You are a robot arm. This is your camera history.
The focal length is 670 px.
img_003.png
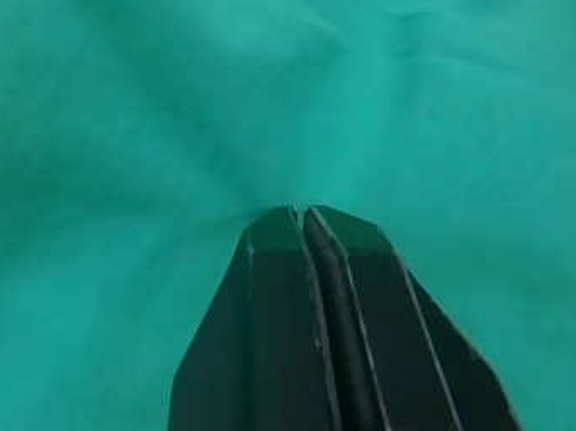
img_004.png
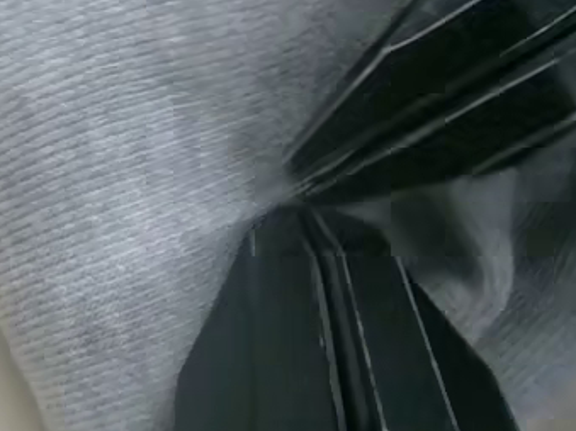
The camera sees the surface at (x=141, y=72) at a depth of 8 centimetres.
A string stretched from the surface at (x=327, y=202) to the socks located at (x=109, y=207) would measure 3 centimetres.
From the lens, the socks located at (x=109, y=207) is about 8 centimetres away.
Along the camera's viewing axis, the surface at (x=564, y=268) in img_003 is 10 centimetres out.
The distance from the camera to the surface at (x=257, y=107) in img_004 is 9 centimetres.
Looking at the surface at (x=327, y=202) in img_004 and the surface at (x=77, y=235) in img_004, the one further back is the surface at (x=327, y=202) in img_004.
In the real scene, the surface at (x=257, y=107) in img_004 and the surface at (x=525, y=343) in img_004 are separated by 5 centimetres, point to point.
